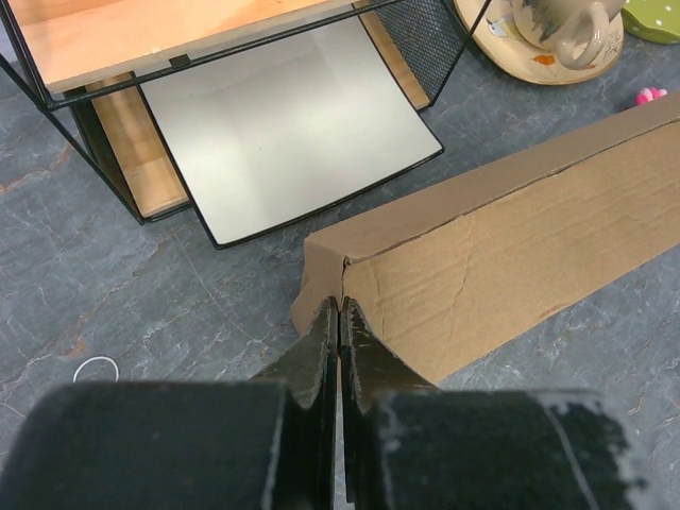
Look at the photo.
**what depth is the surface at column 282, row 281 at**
35.4 centimeters

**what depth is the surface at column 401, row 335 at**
17.5 centimeters

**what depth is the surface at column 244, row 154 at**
34.9 centimeters

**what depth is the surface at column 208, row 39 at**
21.5 centimeters

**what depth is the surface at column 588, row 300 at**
39.4 centimeters

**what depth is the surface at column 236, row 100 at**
36.4 centimeters

